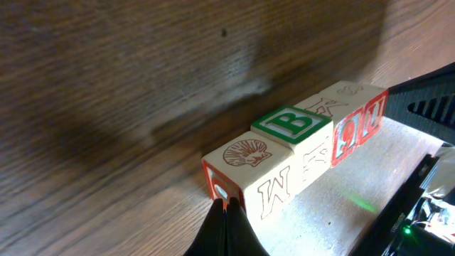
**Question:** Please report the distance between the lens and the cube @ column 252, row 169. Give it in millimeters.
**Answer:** 94 millimeters.

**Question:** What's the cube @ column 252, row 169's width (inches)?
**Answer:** 1.7 inches.

